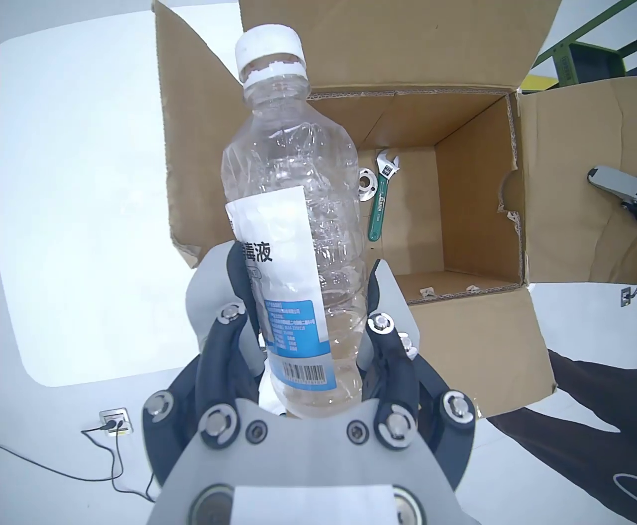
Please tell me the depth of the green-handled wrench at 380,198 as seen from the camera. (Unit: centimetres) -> It's roughly 38.0 cm from the lens.
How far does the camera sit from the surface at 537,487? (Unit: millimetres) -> Approximately 1303 mm.
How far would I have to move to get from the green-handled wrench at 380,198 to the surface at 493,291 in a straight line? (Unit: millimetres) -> They're about 204 mm apart.
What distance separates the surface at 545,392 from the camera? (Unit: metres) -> Around 0.233 m.
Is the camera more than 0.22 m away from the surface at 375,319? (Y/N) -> N
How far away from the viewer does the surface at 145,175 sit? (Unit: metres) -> Looks like 0.383 m.
